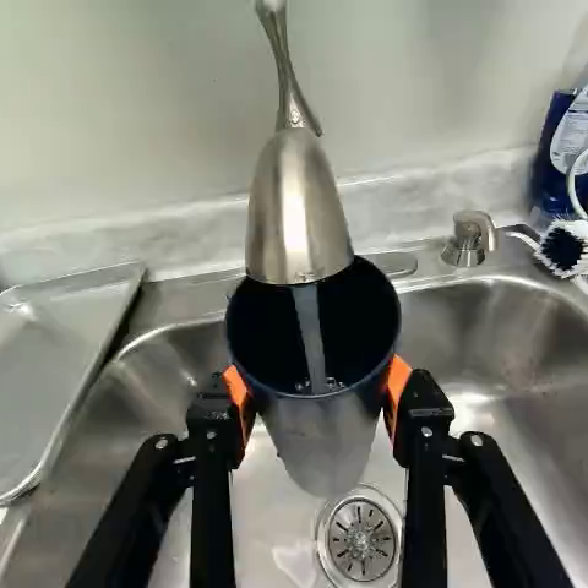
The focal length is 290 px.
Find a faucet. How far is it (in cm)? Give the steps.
Position in the image: (472, 229)
Edges: (463, 266), (481, 212)
Size in pixels = √((481 − 463)² + (266 − 212)²) = 57 px
True size ≈ 7.4 cm
Depth = focal length × true size / size in pixels = 290 × 7.4 / 57 = 37.6 cm
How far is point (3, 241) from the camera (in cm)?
41.5
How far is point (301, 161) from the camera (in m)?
0.140
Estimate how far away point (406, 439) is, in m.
0.128
